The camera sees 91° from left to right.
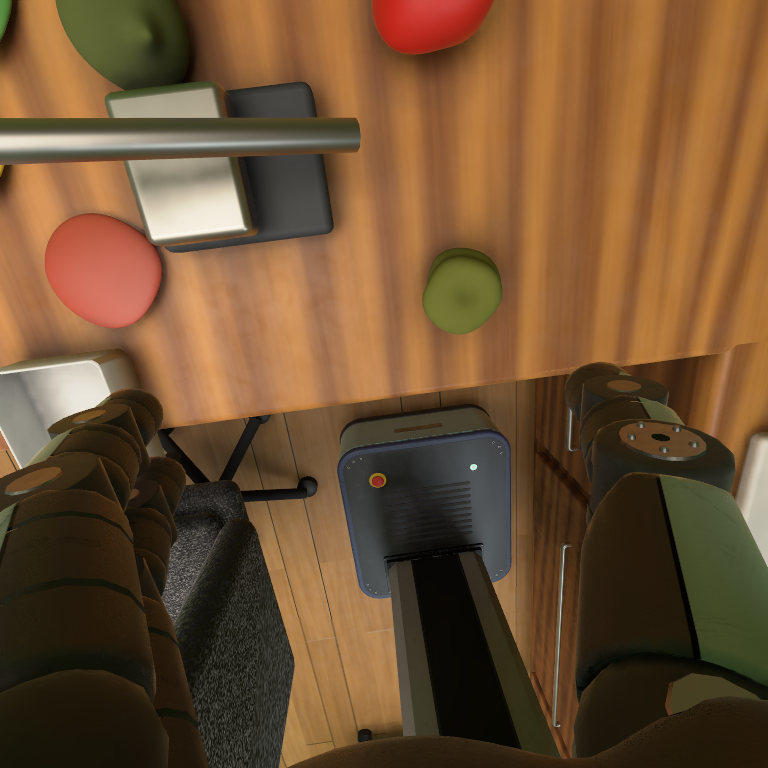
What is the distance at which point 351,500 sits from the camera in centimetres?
105.8

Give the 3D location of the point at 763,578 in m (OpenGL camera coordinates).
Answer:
(0.058, -0.030, -0.057)

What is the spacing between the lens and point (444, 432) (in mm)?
1041

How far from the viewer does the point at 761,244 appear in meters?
0.408

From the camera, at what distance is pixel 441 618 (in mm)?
936

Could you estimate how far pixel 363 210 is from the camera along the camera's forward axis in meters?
0.373

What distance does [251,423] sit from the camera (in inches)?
45.90

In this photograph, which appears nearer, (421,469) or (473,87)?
(473,87)

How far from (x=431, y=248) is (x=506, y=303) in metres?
0.103

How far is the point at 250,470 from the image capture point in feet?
4.268

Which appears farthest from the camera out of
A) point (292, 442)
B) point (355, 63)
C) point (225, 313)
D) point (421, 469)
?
point (292, 442)

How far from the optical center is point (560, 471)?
3.582 feet

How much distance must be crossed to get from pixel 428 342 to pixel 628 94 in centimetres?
29.8

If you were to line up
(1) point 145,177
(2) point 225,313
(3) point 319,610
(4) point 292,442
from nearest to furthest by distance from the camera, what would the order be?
(1) point 145,177 → (2) point 225,313 → (4) point 292,442 → (3) point 319,610

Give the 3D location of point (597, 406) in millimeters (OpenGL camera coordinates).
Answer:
(68, -7, -119)

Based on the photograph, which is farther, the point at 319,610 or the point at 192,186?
the point at 319,610

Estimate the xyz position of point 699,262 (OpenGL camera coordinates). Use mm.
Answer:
(346, 133, -411)

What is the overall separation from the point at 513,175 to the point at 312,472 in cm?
114.4

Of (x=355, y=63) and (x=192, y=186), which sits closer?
(x=192, y=186)

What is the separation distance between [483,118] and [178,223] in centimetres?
29.2

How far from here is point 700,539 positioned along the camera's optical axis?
0.061 metres

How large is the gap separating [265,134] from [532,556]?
1589 millimetres

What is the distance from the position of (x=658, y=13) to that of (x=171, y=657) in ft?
1.795
